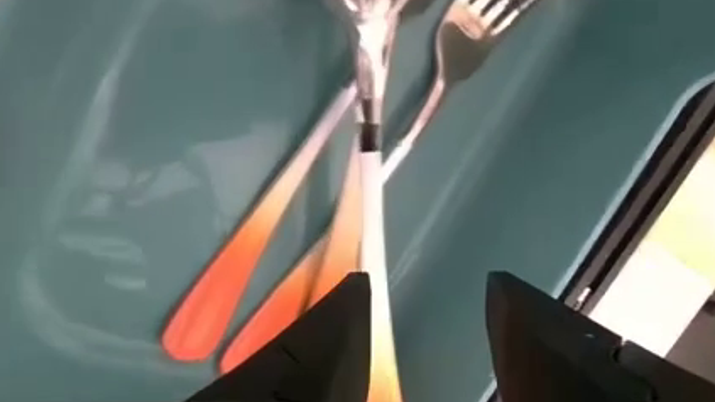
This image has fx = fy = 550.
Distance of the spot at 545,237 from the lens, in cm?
The spot at 545,237 sits about 15.9 centimetres away.
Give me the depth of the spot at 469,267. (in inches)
Estimated at 6.9 inches.
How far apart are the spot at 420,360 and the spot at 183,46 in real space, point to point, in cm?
Looks like 11.6 centimetres.
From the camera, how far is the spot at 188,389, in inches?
Maybe 7.2 inches.
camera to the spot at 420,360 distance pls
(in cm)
Somewhere near 17.6 centimetres.
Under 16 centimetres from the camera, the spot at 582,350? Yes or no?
yes
